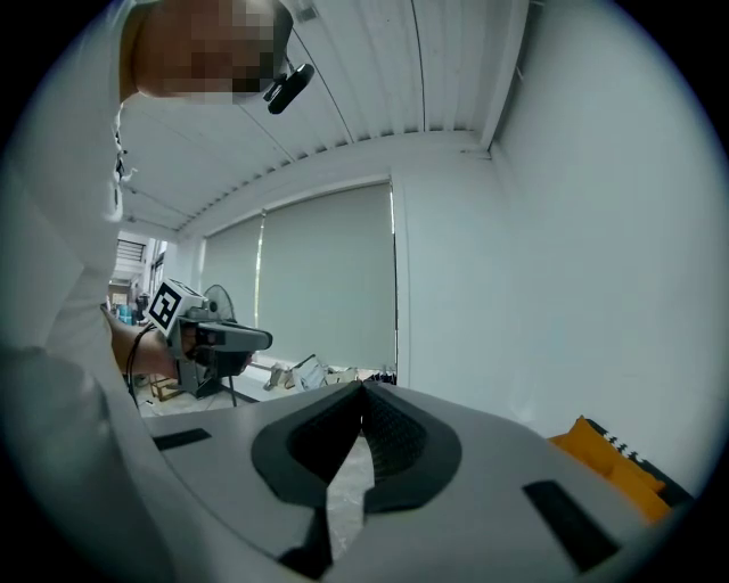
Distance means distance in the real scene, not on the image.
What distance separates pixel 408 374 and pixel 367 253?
123.7 centimetres

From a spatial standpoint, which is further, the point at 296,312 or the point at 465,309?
the point at 296,312

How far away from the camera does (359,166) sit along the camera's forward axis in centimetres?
180.3

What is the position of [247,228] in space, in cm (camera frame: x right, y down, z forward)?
(-178.3, -94.5, 224.3)

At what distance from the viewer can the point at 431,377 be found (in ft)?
4.444

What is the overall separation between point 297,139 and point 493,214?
2.267 metres

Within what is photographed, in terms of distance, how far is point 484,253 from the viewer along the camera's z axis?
142.1cm

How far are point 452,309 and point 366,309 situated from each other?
0.809 meters

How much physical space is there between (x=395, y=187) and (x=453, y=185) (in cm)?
64.2

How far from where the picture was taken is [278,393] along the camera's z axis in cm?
154.8

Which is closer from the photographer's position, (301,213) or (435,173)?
(435,173)

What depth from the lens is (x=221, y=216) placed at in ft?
7.569

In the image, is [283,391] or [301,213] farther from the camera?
[301,213]

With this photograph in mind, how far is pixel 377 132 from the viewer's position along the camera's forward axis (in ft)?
4.781

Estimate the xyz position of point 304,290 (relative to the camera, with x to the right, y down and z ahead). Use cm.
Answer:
(-68.0, 0.8, 188.3)

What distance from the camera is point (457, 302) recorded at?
55.74 inches

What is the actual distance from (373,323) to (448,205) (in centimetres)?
143.6

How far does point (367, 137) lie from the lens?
1.518m

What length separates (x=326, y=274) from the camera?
1846mm

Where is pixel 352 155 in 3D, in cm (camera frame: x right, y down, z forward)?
(-14.7, -161.5, 174.5)

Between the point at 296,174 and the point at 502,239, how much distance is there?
99.17 inches
